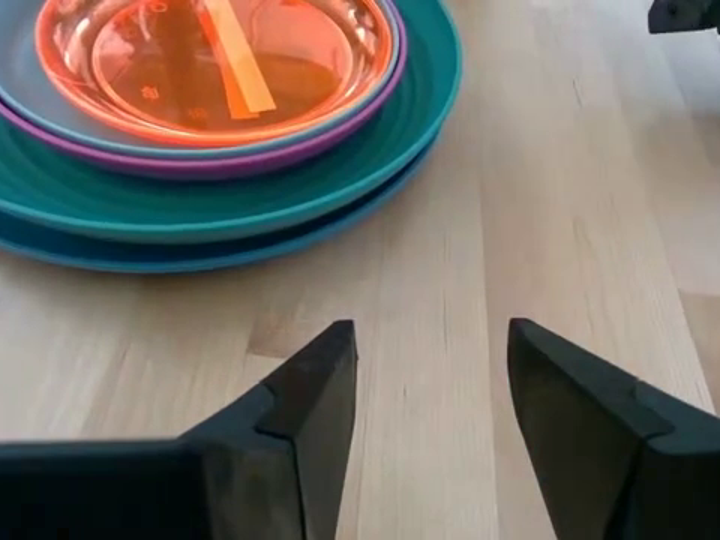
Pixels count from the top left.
Would the spot at (120, 285) be farther from the viewpoint than the spot at (584, 155)? No
Say the depth of the spot at (438, 341). The camera is 192 mm from the spot at (438, 341).
Along the viewing direction, how far away is the spot at (71, 363)? Close to 174 mm.
In the actual world, the spot at (71, 363) is how far from the spot at (419, 411)? It comes to 124 mm.
What's the length of the vector from the spot at (681, 353) to the spot at (314, 299)? It comes to 157 mm.
How far is the spot at (314, 299) from where the picture was taken? Its depth is about 197 mm.
Can you tell how far the spot at (681, 353) is from the camera? Its depth is about 199 mm.
Estimate depth: the spot at (419, 411). The camera is 176 mm from the spot at (419, 411).
